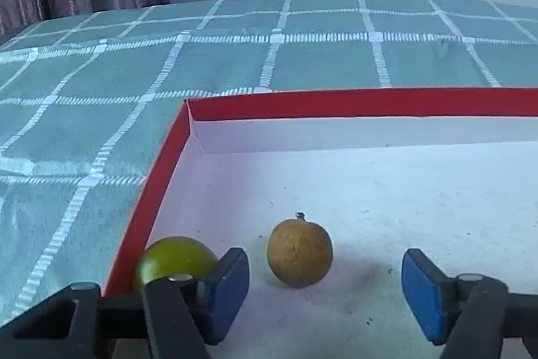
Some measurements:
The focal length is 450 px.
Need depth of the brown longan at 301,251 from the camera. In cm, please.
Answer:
16.1cm
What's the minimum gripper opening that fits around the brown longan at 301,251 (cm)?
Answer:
2.6cm
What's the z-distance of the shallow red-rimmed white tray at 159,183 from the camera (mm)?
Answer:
188mm
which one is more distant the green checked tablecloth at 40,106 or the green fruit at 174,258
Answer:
the green checked tablecloth
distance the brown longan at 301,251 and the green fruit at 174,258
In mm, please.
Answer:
46mm
